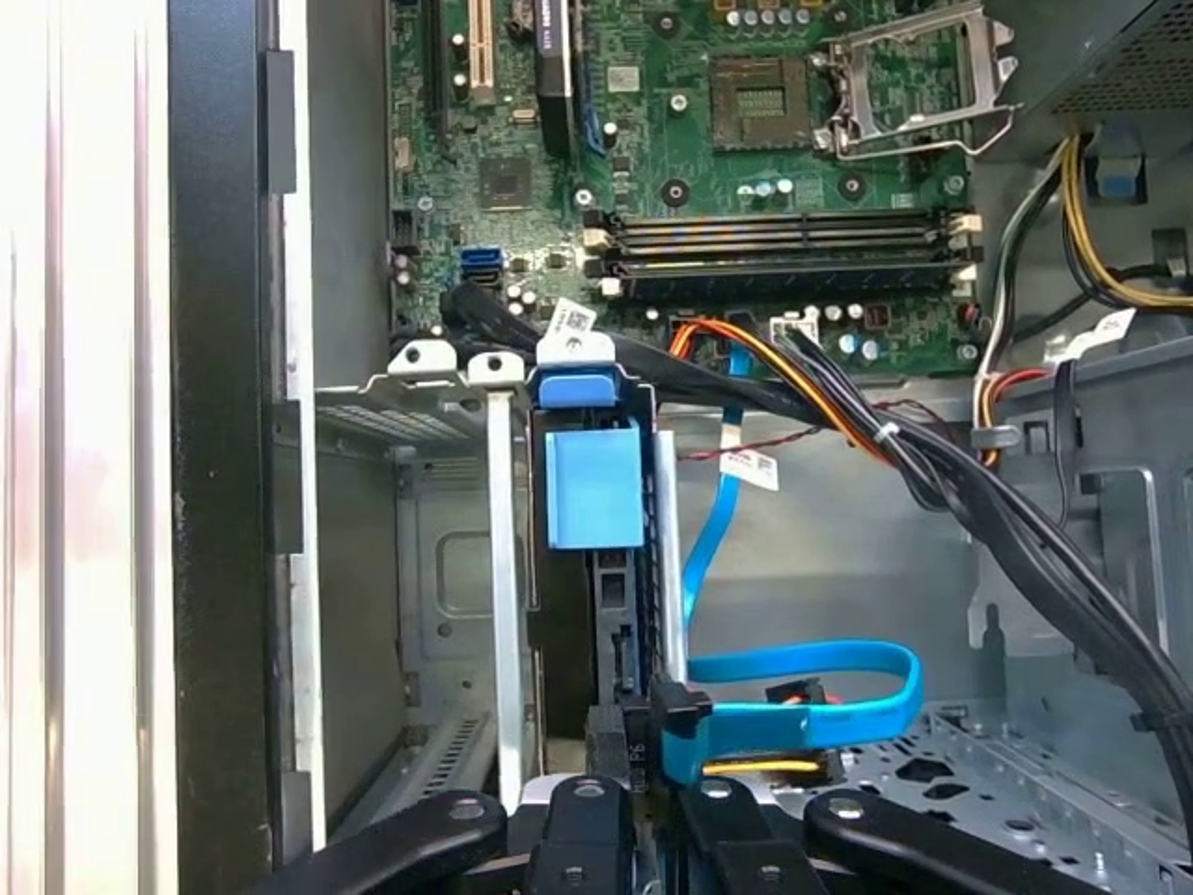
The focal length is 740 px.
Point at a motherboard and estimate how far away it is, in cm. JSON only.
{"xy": [627, 159], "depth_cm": 31.2}
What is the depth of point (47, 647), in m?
0.320
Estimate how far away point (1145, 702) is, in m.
0.189
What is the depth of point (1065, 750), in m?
0.269
